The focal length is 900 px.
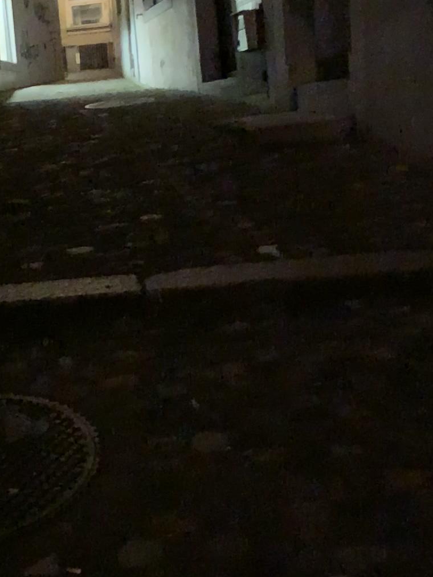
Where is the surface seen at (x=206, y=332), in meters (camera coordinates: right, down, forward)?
(-0.03, 0.14, 2.98)

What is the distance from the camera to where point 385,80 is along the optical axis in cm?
490

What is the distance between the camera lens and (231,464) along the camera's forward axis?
227 cm

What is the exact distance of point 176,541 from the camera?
199cm

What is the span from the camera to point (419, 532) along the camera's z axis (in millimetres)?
2050

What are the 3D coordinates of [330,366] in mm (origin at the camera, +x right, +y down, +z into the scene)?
(336, 228, 2758)

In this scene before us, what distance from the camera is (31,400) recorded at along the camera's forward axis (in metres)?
2.58

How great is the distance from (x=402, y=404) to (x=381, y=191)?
1.94m

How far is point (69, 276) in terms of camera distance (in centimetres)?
338

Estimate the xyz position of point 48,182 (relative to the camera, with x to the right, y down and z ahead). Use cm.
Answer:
(-87, -55, 461)

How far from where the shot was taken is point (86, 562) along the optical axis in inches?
75.7

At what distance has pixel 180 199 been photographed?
170 inches

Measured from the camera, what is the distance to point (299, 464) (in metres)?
2.28
